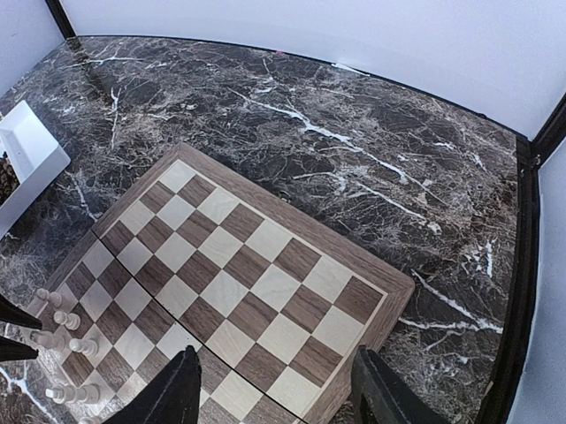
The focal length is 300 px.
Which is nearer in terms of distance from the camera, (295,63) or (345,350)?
(345,350)

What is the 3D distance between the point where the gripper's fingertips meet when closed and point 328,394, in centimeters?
13.6

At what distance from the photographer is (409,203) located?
29.9 centimetres

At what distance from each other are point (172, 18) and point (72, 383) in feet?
2.107

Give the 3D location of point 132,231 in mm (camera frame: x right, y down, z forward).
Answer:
(-141, 19, 277)

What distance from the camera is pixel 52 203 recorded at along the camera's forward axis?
33.7 cm

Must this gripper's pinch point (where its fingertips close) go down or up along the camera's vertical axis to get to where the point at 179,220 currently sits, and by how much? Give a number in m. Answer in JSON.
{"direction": "up", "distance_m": 0.045}

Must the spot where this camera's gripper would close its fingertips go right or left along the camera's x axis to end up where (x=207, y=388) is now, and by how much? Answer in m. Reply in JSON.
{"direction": "left", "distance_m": 0.052}

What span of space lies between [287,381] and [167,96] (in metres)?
0.410

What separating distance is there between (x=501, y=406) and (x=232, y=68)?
1.826ft

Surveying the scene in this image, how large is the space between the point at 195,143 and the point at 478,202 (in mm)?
346

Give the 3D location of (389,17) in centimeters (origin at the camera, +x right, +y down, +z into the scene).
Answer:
(16.2, -27.6, 34.6)

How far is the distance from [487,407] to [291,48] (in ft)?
1.857

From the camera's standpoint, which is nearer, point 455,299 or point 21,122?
point 455,299

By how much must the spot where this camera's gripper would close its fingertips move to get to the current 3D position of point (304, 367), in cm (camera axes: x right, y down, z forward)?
(2.2, 6.4, 11.3)

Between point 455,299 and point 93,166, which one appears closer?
point 455,299

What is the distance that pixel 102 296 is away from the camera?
0.244 metres

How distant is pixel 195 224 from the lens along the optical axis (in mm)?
276

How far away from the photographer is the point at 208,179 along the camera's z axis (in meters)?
0.302

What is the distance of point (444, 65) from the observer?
0.362 metres

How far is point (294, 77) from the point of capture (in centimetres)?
41.7

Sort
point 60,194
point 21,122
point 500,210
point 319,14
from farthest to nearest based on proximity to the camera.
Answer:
1. point 21,122
2. point 319,14
3. point 60,194
4. point 500,210

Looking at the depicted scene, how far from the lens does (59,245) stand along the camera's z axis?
0.304 m

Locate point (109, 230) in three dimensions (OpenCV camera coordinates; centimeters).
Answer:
(-17.0, 1.8, 28.1)

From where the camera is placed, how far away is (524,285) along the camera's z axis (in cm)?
24.0

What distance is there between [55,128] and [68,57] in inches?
12.44

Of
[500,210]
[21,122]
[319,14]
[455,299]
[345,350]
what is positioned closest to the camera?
[345,350]
